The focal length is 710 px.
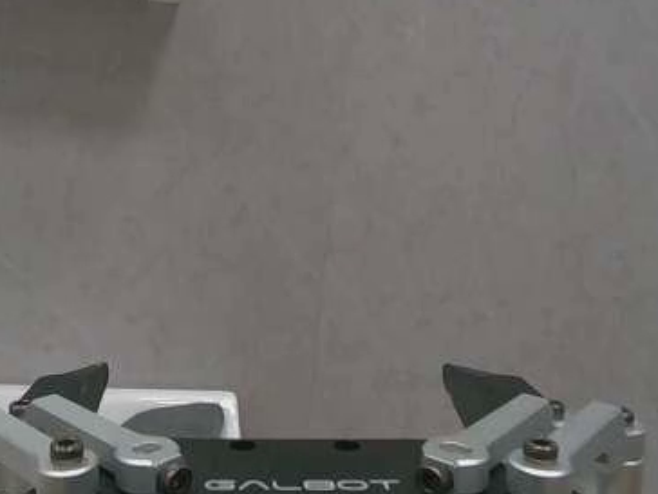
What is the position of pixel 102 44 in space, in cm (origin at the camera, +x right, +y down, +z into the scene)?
(-20.1, -18.0, 60.0)

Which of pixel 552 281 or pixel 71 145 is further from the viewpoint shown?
pixel 552 281

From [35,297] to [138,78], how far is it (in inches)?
8.78

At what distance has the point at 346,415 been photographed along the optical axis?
75.4 centimetres

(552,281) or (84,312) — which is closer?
(84,312)

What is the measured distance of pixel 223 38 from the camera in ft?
2.078

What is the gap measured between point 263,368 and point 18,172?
0.992 ft

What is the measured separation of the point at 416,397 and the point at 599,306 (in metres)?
0.224

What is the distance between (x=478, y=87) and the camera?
2.351 feet

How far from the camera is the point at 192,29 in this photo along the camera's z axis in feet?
2.043

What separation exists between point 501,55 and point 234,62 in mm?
268

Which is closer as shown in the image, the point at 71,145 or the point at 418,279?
the point at 71,145

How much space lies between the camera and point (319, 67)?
665mm

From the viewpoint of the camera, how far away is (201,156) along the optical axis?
649mm

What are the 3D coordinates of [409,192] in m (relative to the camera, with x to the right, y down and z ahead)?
(0.078, -0.055, 0.718)

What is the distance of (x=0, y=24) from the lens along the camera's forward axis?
0.569m

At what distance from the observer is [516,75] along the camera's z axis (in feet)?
2.379

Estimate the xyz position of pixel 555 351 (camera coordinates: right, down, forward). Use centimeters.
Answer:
(24.2, 11.3, 80.6)

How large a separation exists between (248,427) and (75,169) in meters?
0.317

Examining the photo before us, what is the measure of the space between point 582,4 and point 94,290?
21.95 inches

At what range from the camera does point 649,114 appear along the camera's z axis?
0.776 m
